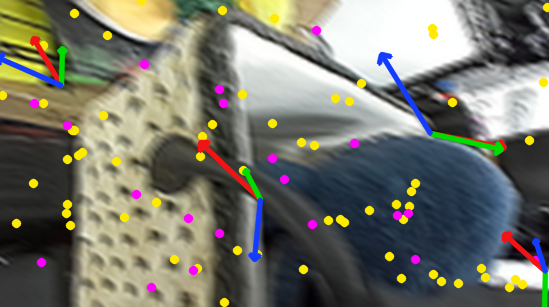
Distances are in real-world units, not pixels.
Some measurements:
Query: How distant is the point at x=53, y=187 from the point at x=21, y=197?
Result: Around 85 mm.
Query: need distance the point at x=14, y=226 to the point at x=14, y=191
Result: Close to 103 mm.
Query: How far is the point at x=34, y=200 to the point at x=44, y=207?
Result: Close to 32 mm.
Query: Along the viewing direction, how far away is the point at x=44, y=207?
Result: 882 mm from the camera.
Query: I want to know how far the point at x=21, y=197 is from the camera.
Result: About 844 mm.
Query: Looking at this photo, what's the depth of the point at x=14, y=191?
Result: It's 836 mm away.
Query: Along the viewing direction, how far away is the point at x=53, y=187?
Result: Roughly 912 mm.
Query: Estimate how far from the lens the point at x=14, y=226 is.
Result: The depth is 816 mm.
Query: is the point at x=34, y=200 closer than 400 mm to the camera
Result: Nope.
